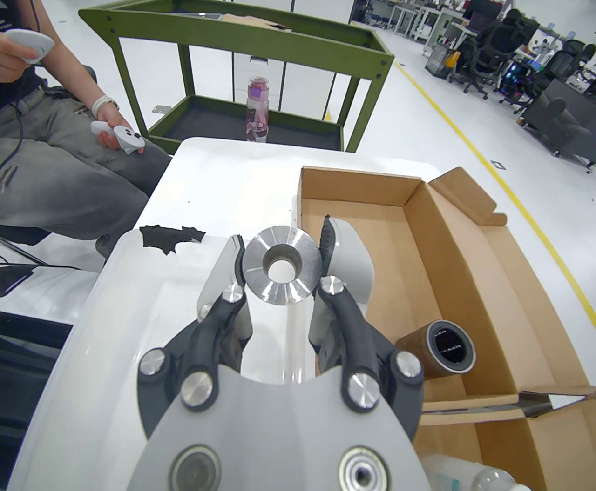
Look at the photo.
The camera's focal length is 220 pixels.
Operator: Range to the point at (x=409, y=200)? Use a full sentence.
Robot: The picture puts the point at (x=409, y=200) at a depth of 40.4 cm.
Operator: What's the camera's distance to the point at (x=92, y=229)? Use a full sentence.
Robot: The distance from the camera to the point at (x=92, y=229) comes out to 50.4 cm.
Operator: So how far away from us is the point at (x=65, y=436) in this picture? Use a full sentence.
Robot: The distance from the camera to the point at (x=65, y=436) comes out to 16.9 cm.
